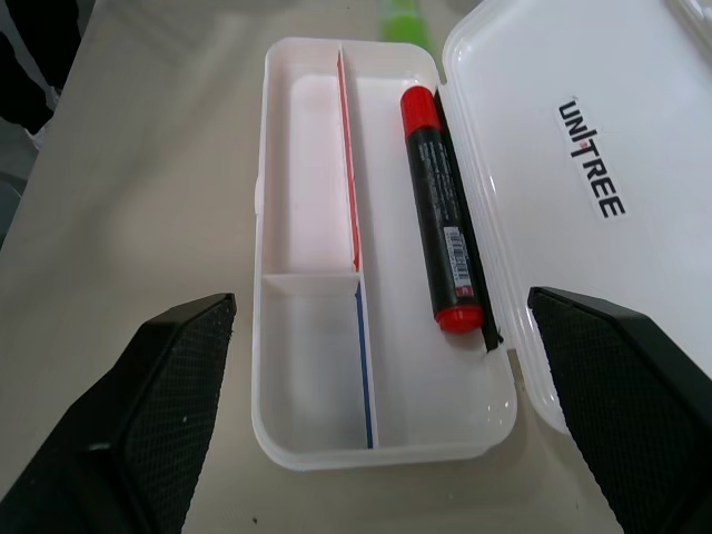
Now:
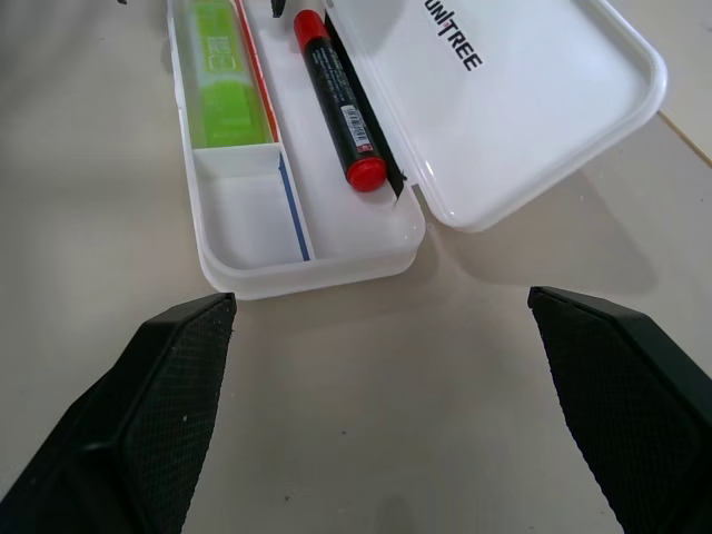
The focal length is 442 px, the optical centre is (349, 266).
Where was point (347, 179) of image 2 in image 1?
[435, 318]
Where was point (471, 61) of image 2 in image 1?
[609, 205]
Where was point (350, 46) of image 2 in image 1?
[460, 138]
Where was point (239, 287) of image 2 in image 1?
[290, 454]
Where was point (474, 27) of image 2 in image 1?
[619, 157]
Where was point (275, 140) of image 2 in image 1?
[355, 268]
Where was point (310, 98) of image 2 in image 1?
[406, 196]
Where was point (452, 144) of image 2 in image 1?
hidden
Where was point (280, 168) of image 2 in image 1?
[357, 297]
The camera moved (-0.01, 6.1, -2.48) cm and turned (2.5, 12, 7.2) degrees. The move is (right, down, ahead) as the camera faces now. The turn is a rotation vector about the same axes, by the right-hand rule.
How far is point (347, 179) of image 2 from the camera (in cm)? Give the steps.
Same point in image 1: (435, 318)
Lens distortion: small
Corrected for the turn = (435, 318) rotated by (-2.5, -12, -7.2) degrees = (349, 331)
Parallax in y = 331 − 179 = 152 px
Pixels from centre = 331 − 266 = 65 px
Depth = (focal length × move down − pixels from centre × move ahead) ÷ parallax = (442 × 6.1 − 65 × (-2.48)) ÷ 152 = (2696.2 − (-161.2)) ÷ 152 = 2857.4 ÷ 152 = 18.8 cm
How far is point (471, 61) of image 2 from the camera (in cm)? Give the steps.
Same point in image 1: (609, 205)
Lens distortion: small
Corrected for the turn = (609, 205) rotated by (-2.5, -12, -7.2) degrees = (488, 206)
Parallax in y = 206 − 61 = 145 px
Pixels from centre = 206 − 266 = -60 px
Depth = (focal length × move down − pixels from centre × move ahead) ÷ parallax = (442 × 6.1 − (-60) × (-2.48)) ÷ 145 = (2696.2 − 148.8) ÷ 145 = 2547.4 ÷ 145 = 17.6 cm
